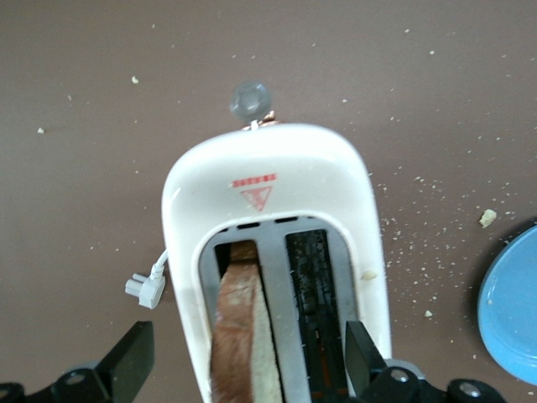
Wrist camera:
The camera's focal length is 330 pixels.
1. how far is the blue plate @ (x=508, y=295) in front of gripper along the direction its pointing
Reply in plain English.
The forward distance from the fingertips along the tool axis to the blue plate @ (x=508, y=295) is 182 millimetres.
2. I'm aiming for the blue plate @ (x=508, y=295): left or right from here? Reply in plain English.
To line up with the blue plate @ (x=508, y=295), the gripper must shift right.
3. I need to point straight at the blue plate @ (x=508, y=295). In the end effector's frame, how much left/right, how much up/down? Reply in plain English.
In the gripper's frame, pointing the fingers straight at the blue plate @ (x=508, y=295) calls for a shift of 267 millimetres to the right and 52 millimetres down.
